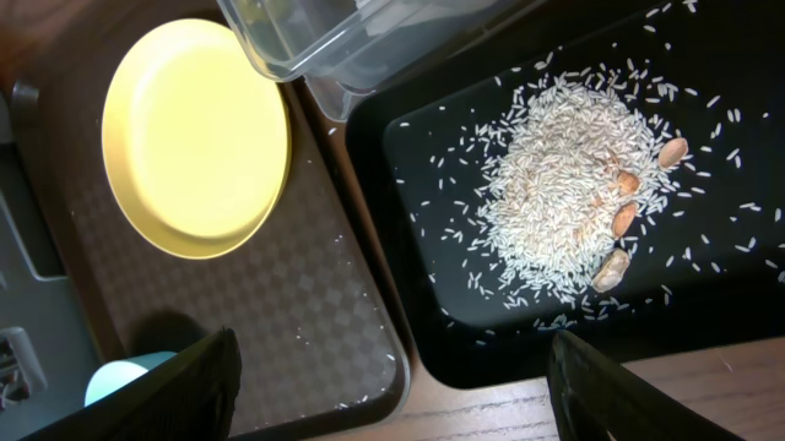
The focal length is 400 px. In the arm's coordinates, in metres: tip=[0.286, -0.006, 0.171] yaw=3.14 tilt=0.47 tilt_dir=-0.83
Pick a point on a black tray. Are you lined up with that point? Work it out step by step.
Black tray: pixel (724, 59)
Where the gripper would land: (478, 248)
Offset right in the image: about 0.127 m
Offset up in the image: about 0.109 m
Image right, in the arm's axes = (cos(yaw), sin(yaw)) = (cos(3.14), sin(3.14)) = (-1.000, 0.002)
Image up, in the arm's axes = (-sin(yaw), cos(yaw)) = (-0.002, -1.000)
Move = offset right * image right + offset up * image up = 0.127 * (-1.000, 0.002) + 0.109 * (-0.002, -1.000) = (-0.127, -0.109) m
New position = tip + move = (0.286, -0.006) + (-0.127, -0.109) = (0.159, -0.115) m
Distance to move = sqrt((-0.127)^2 + (-0.109)^2) = 0.167 m
Lined up (within 0.02 m)? 0.167 >= 0.02, so no
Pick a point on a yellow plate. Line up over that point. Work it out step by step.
Yellow plate: pixel (194, 134)
Where the gripper would land: (478, 248)
Offset right in the image: about -0.231 m
Offset up in the image: about 0.083 m
Image right, in the arm's axes = (cos(yaw), sin(yaw)) = (cos(3.14), sin(3.14)) = (-1.000, 0.002)
Image up, in the arm's axes = (-sin(yaw), cos(yaw)) = (-0.002, -1.000)
Move = offset right * image right + offset up * image up = -0.231 * (-1.000, 0.002) + 0.083 * (-0.002, -1.000) = (0.231, -0.083) m
New position = tip + move = (0.286, -0.006) + (0.231, -0.083) = (0.517, -0.089) m
Distance to move = sqrt(0.231^2 + (-0.083)^2) = 0.245 m
Lined up before moving (within 0.02 m)? 0.245 >= 0.02, so no
